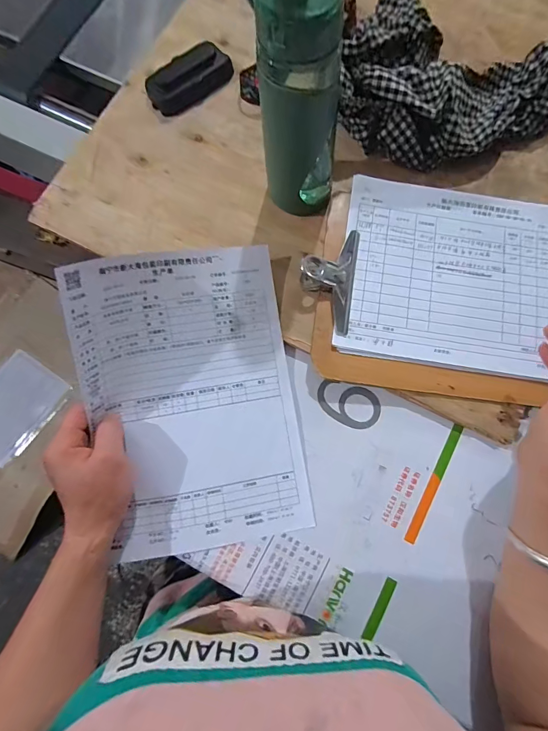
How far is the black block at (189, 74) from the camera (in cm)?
44.3
